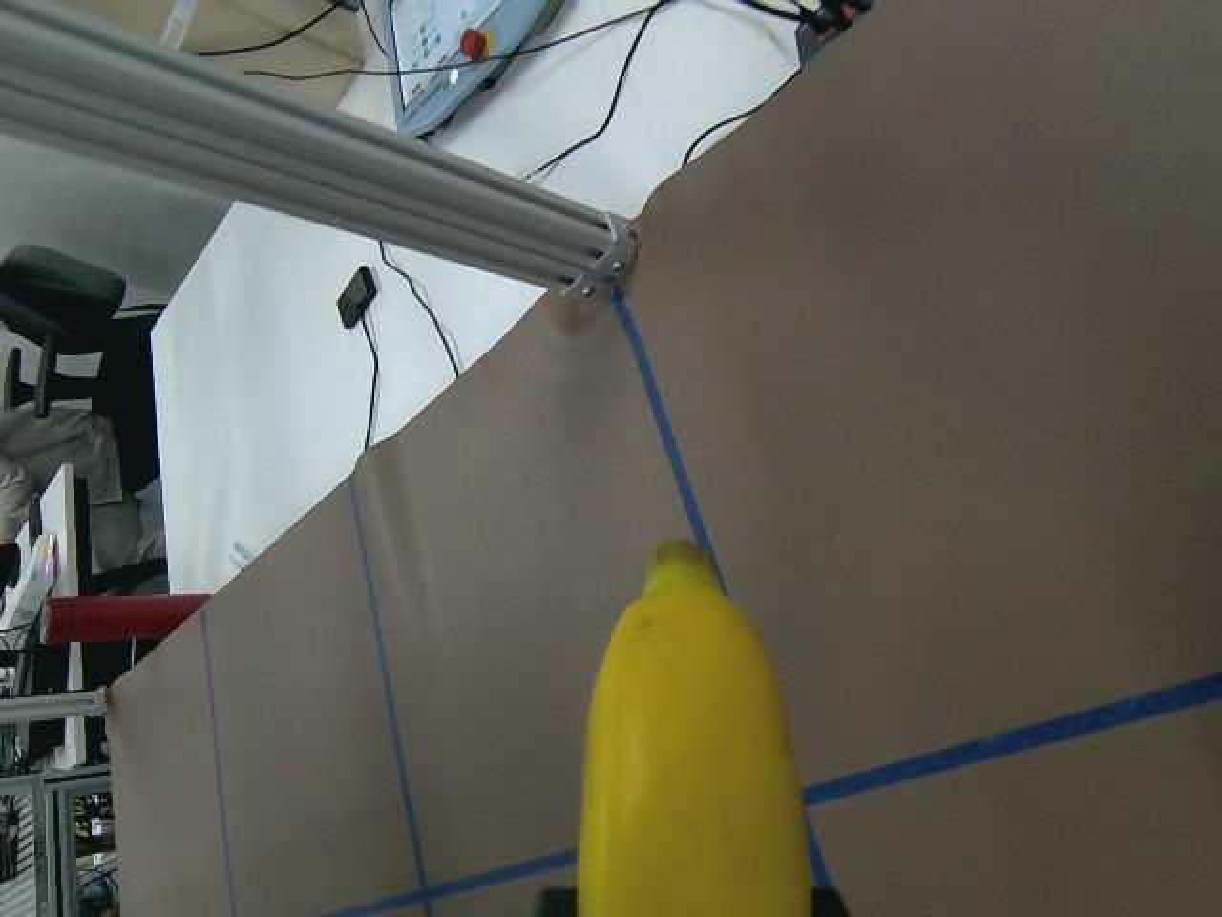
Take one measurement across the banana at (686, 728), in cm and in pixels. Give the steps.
Real size ≈ 3.2 cm
Endpoints: (589, 728), (787, 728)
Apparent size = 787 - 589 = 198 px
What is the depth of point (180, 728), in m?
1.16
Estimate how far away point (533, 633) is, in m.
0.67
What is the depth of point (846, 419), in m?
0.50
